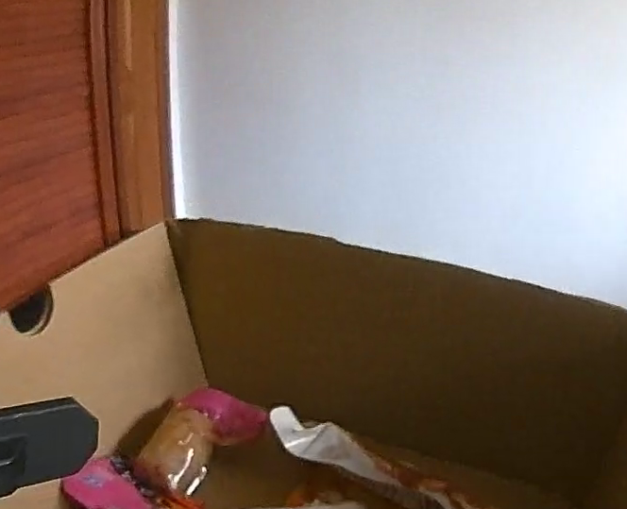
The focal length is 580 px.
Quick one: depth of point column 610, row 28? 151.6 cm
How far into the scene is point column 383, row 328, counting from the camera? 32.1 cm
What distance is point column 329, row 112 from the camera at? 197.5 cm
Depth reading at point column 516, row 466? 31.2 cm
Depth estimate for point column 91, row 319, please. 29.9 cm
Ranking point column 525, row 59 and point column 358, row 428 by distance from the camera, which comes out farther? Point column 525, row 59
